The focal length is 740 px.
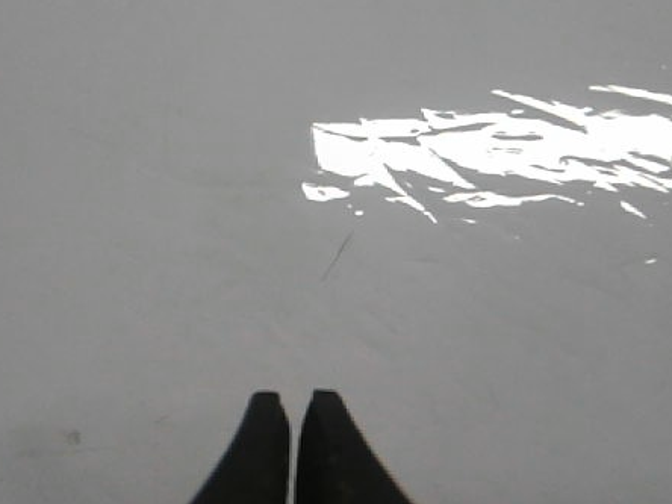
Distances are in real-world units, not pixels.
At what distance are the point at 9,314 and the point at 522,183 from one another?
0.153 meters

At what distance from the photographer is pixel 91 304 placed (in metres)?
0.207

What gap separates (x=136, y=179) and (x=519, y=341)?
4.68 inches

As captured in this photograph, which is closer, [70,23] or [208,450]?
[208,450]

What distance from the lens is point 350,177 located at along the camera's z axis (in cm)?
22.5

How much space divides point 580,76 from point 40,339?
0.597 feet

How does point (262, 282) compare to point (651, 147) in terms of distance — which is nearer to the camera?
point (262, 282)

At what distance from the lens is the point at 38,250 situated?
211mm

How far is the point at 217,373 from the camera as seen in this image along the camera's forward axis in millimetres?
201

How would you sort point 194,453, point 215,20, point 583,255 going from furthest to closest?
point 215,20 > point 583,255 > point 194,453

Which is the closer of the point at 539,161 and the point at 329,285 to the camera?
the point at 329,285

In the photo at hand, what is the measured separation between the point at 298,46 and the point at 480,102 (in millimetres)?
61

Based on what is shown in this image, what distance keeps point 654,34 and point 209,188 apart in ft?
0.499

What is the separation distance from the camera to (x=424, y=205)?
8.75 inches

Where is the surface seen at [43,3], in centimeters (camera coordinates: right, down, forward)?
(-9.6, -8.2, 24.0)

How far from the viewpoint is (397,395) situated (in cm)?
19.7

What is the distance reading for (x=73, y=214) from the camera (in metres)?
0.215

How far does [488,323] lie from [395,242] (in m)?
0.034

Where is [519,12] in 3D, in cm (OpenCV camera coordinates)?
(6.0, -7.9, 24.9)

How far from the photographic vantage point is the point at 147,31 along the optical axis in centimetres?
23.9

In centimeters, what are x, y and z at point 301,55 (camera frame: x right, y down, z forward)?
(-1.1, -6.3, 23.9)

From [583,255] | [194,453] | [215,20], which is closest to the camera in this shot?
[194,453]

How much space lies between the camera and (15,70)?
0.758 feet
